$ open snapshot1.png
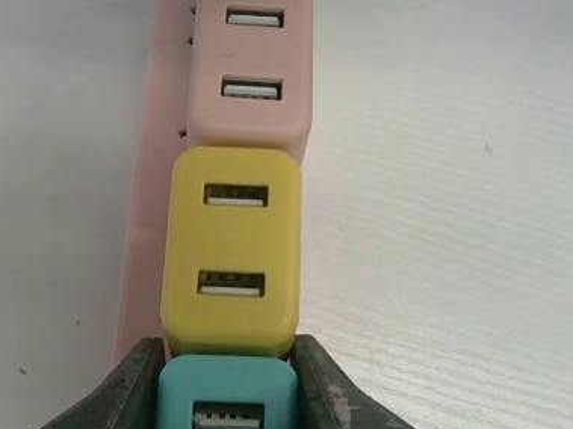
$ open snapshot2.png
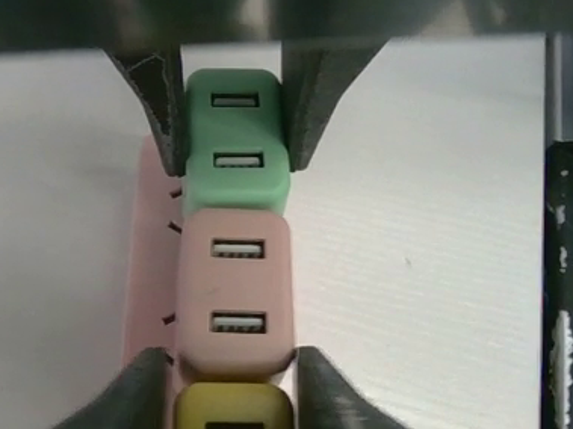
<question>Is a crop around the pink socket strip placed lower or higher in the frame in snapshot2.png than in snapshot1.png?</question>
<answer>lower</answer>
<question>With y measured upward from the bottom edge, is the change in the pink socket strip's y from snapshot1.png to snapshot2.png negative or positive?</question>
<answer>negative</answer>
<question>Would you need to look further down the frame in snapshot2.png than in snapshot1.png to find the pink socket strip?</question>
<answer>yes</answer>
